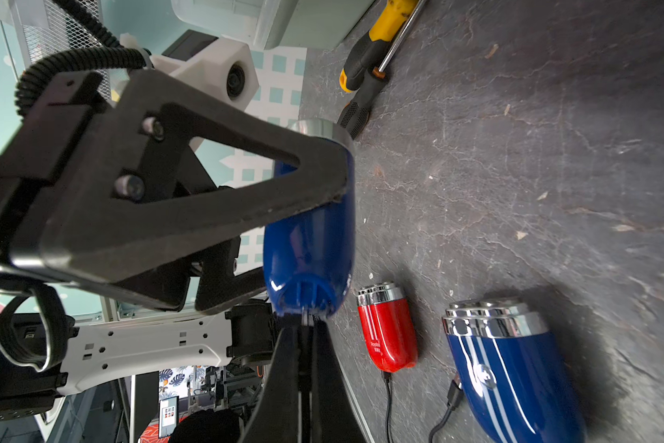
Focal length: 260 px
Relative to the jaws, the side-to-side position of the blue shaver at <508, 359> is 10.8 cm to the right.
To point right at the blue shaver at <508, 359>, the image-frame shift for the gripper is down.
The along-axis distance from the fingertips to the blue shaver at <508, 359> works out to 2.7 cm.
